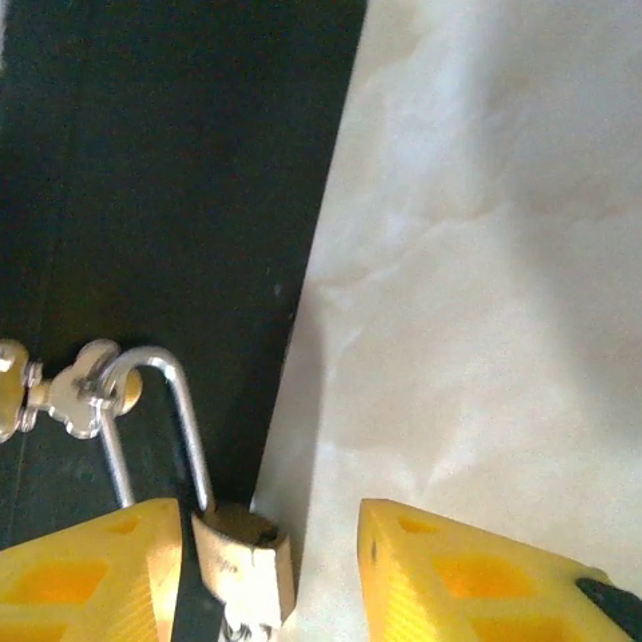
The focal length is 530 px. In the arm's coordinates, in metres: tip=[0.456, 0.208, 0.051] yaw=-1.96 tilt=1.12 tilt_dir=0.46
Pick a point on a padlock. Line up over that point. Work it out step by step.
Padlock: at (246, 562)
Going straight down, the gripper lands at: (419, 505)
Offset right in the image ≈ -0.047 m
Offset up in the image ≈ -0.018 m
Image right, in the arm's axes = (cos(yaw), sin(yaw)) = (cos(-1.96), sin(-1.96)) = (-0.379, -0.925)
Image up, in the arm's axes = (-sin(yaw), cos(yaw)) = (0.925, -0.379)
Move = offset right × image right + offset up × image up = -0.047 × (-0.379, -0.925) + (-0.018) × (0.925, -0.379) = (0.001, 0.050) m
New position = tip + move = (0.456, 0.208) + (0.001, 0.050) = (0.457, 0.258) m
Distance to move = √(0.001² + 0.050²) = 0.050 m
Lined up to begin with (within 0.02 m)? 0.050 ≥ 0.02, so no
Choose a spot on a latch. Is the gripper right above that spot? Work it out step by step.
Latch: at (79, 395)
Going straight down, the gripper lands at: (419, 505)
Offset right in the image ≈ -0.044 m
Offset up in the image ≈ 0.025 m
Image right, in the arm's axes = (cos(yaw), sin(yaw)) = (cos(-1.96), sin(-1.96)) = (-0.379, -0.925)
Image up, in the arm's axes = (-sin(yaw), cos(yaw)) = (0.925, -0.379)
Move = offset right × image right + offset up × image up = -0.044 × (-0.379, -0.925) + 0.025 × (0.925, -0.379) = (0.040, 0.031) m
New position = tip + move = (0.456, 0.208) + (0.040, 0.031) = (0.496, 0.239) m
Distance to move = √(0.040² + 0.031²) = 0.051 m
Lined up (within 0.02 m)? 0.051 ≥ 0.02, so no
